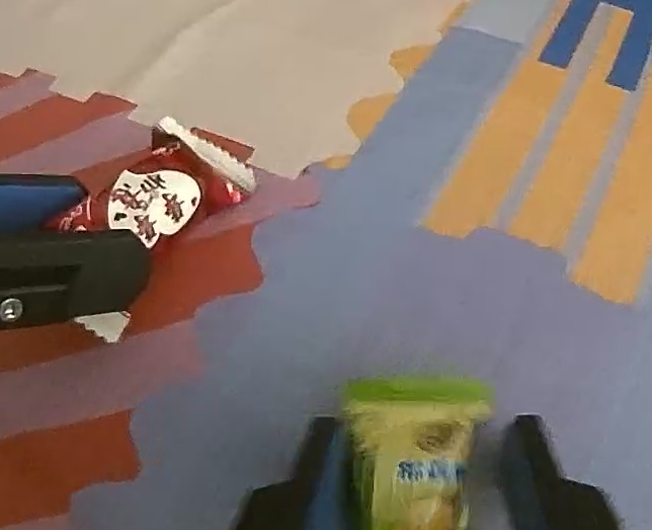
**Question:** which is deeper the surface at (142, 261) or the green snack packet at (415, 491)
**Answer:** surface at (142, 261)

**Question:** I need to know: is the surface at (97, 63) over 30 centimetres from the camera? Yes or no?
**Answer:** No.

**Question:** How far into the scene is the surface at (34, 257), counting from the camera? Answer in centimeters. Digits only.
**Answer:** 11.0

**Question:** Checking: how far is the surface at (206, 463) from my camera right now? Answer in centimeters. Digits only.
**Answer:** 13.2

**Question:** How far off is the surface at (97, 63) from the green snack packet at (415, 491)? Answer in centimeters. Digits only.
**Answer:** 19.5

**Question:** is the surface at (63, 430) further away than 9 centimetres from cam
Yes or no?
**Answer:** Yes.

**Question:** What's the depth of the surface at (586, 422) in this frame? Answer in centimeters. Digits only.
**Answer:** 12.1

